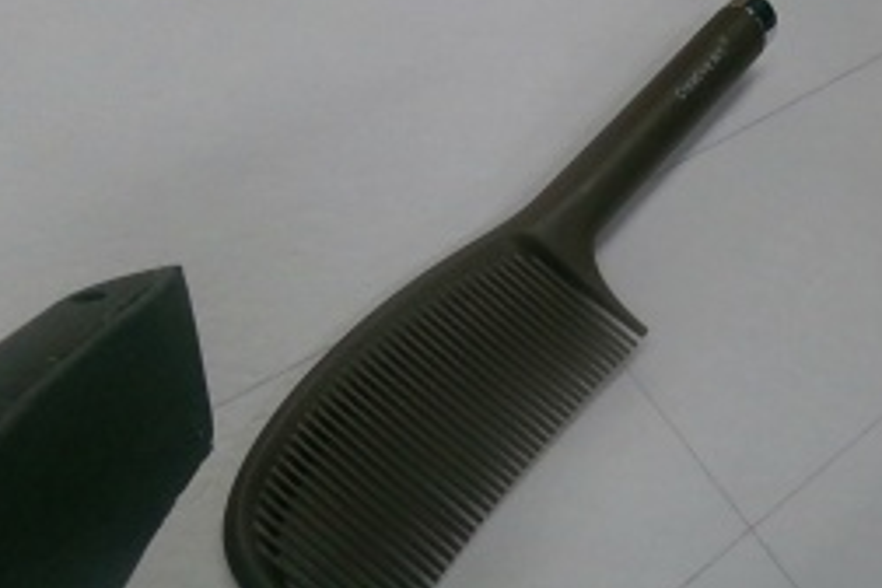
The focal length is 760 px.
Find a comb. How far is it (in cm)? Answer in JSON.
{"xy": [442, 432], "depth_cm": 17.4}
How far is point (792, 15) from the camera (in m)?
0.260
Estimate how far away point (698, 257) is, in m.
0.213
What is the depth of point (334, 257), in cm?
19.1
